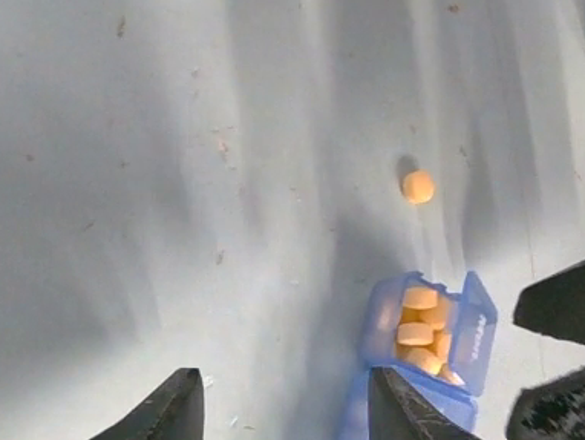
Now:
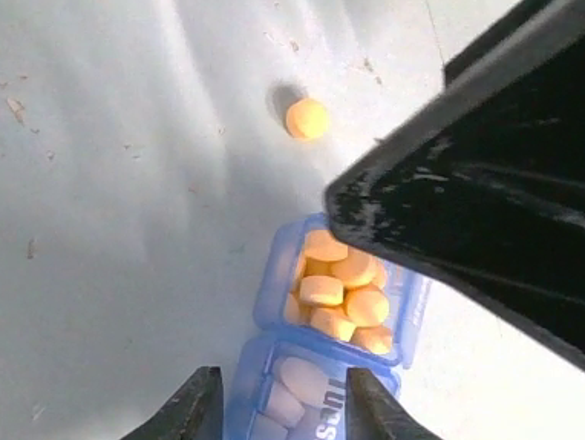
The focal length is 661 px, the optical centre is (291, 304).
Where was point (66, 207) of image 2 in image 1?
[247, 228]
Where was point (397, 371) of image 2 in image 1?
[474, 399]
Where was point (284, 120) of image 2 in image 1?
[401, 184]
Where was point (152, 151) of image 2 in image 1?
[308, 194]
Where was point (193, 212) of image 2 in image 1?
[332, 246]
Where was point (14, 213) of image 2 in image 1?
[212, 227]
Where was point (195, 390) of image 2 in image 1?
on the gripper
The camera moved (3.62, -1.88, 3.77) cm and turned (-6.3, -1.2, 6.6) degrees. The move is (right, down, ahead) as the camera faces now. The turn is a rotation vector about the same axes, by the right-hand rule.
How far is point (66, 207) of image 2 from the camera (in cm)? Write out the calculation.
In image 1: (247, 228)
Lens distortion: small
Corrected for the turn = (247, 228) rotated by (6.3, 1.2, -6.6) degrees = (247, 158)
Disparity in x = 247 - 66 = 181 px
Pixels from centre = 247 - 291 = -44 px
Depth = (focal length · move right - pixels from centre · move ahead) / disparity = (661 · 3.62 - (-44) · 3.77) / 181 = (2392.82 - (-165.88)) / 181 = 2558.7 / 181 = 14.1 cm
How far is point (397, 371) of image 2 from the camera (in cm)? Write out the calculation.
In image 1: (474, 399)
Lens distortion: small
Corrected for the turn = (474, 399) rotated by (6.3, 1.2, -6.6) degrees = (493, 304)
Disparity in x = 493 - 397 = 96 px
Pixels from centre = 493 - 291 = 202 px
Depth = (focal length · move right - pixels from centre · move ahead) / disparity = (661 · 3.62 - 202 · 3.77) / 96 = (2392.82 - 761.54) / 96 = 1631.28 / 96 = 17.0 cm
